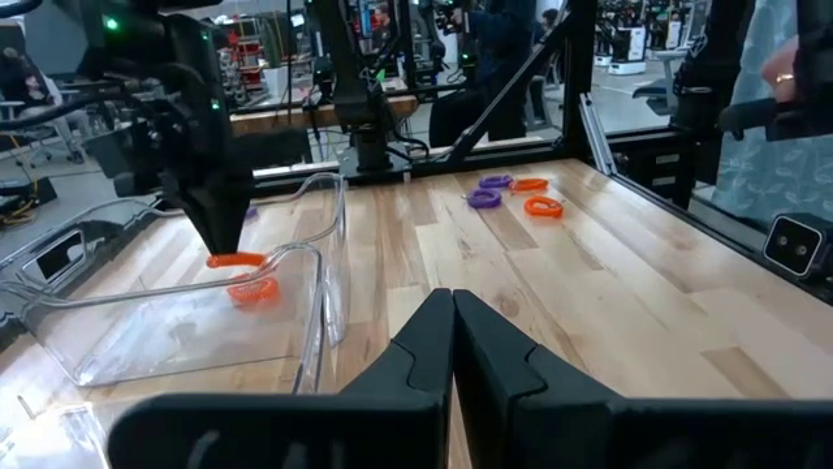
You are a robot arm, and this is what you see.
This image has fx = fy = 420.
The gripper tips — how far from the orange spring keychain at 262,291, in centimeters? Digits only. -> 37.6
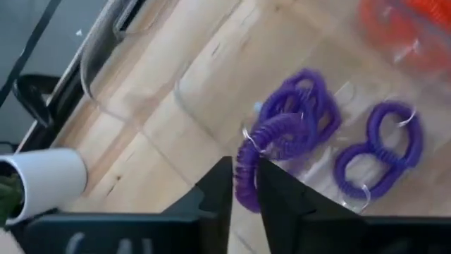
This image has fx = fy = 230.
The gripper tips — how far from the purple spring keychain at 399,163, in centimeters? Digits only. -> 15.4
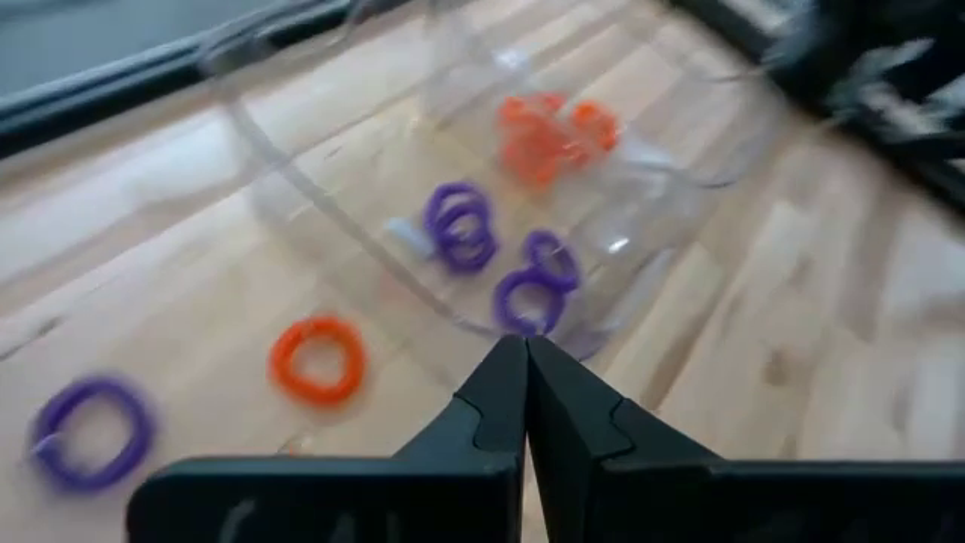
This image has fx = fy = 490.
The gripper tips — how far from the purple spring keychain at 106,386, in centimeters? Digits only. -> 26.5
